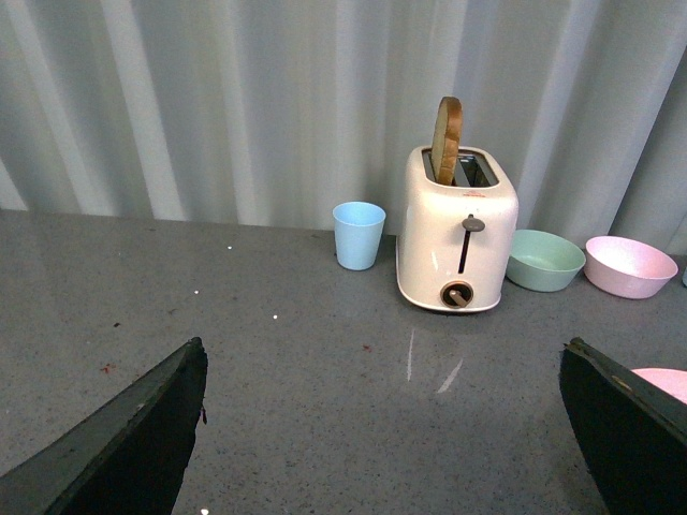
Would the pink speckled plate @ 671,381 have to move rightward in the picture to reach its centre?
No.

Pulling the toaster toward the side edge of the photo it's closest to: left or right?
Right.

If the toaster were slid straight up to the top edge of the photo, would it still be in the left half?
No.

